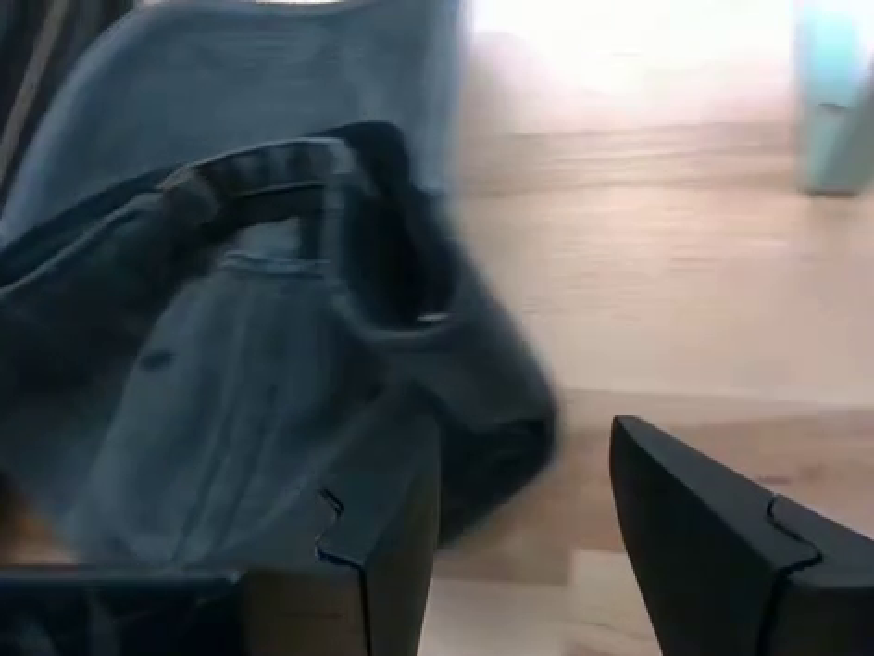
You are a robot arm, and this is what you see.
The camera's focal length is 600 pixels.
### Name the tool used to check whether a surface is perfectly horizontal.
A spirit level

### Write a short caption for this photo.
Dark gripper jaws hover over crumpled blue-grey fabric on a light wooden surface.

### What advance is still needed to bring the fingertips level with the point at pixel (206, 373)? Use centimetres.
7.9cm

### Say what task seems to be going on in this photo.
A gripper seems to be reaching down to handle a piece of fabric or clothing.

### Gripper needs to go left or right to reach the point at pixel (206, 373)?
left

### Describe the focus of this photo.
Soft and blurry, especially the background

